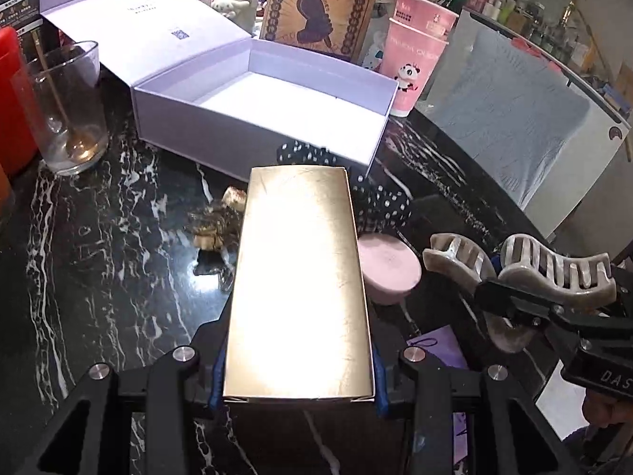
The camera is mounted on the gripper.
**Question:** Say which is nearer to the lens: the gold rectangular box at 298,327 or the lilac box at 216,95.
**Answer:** The gold rectangular box, by the look of it.

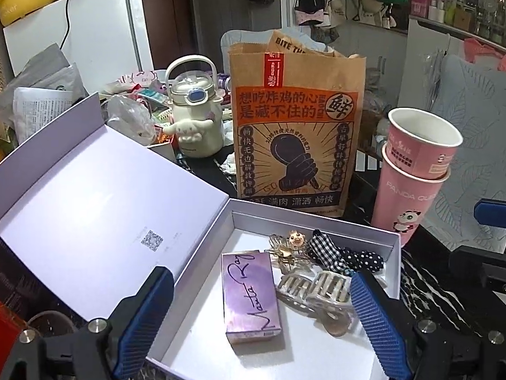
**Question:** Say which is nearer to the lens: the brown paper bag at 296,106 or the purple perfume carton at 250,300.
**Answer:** The purple perfume carton, by the look of it.

